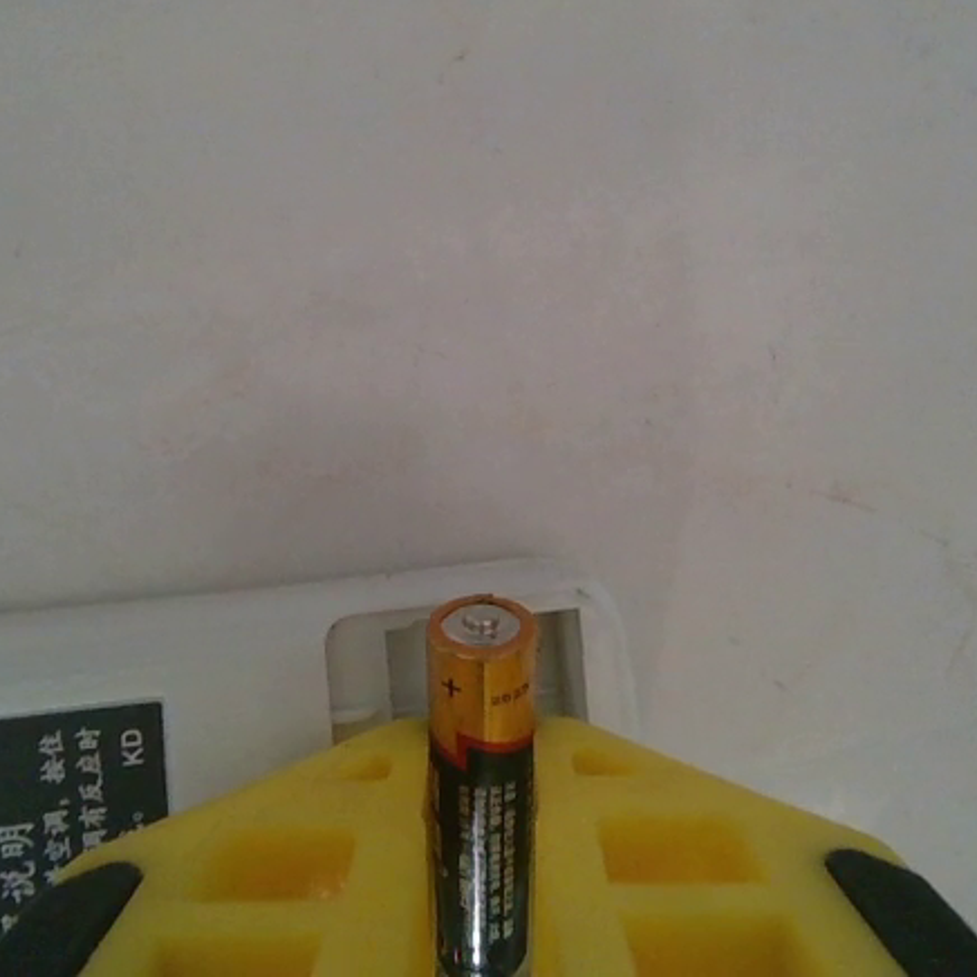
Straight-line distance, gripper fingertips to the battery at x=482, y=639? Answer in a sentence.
From the fingertips, the distance to the battery at x=482, y=639 comes to 18 mm.

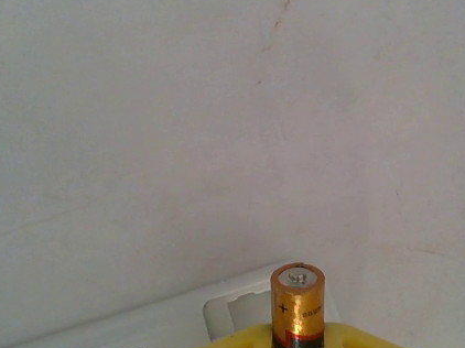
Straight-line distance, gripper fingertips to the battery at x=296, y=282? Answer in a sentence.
From the fingertips, the distance to the battery at x=296, y=282 comes to 20 mm.

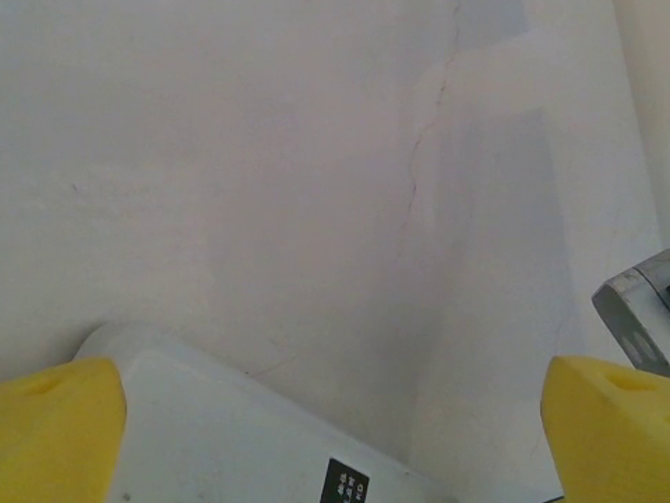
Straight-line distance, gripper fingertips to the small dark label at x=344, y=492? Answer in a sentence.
From the fingertips, the distance to the small dark label at x=344, y=492 comes to 60 mm.

